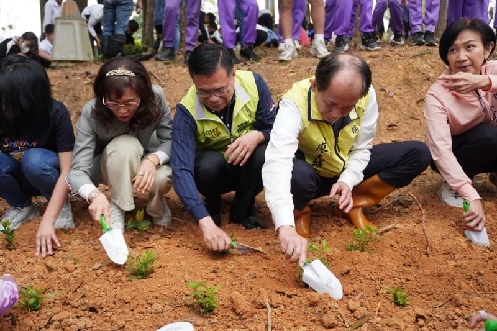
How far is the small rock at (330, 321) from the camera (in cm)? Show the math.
Edge pixels: (320, 322), (338, 322)
Real span ≈ 7.6 cm
Apparent span = 338 - 320 = 18 px
Focal length ≈ 490 px
Depth = focal length × real span / apparent span = 490 × 7.6 / 18 = 206.9 cm
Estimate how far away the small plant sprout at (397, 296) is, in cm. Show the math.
Edge pixels: (385, 291), (405, 291)
Real span ≈ 9.2 cm
Apparent span = 405 - 385 = 20 px
Depth = focal length × real span / apparent span = 490 × 9.2 / 20 = 225.4 cm
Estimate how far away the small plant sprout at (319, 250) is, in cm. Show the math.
Edge pixels: (325, 238), (325, 264)
Real span ≈ 14.2 cm
Apparent span = 264 - 238 = 26 px
Depth = focal length × real span / apparent span = 490 × 14.2 / 26 = 267.6 cm
